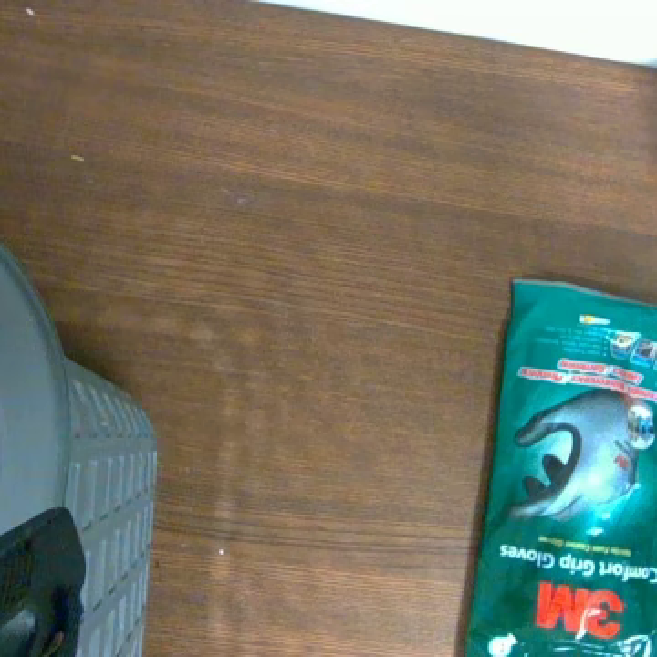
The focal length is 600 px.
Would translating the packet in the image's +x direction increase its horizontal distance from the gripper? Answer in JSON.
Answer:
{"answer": true}
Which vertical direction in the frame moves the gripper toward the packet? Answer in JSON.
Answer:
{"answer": "down"}
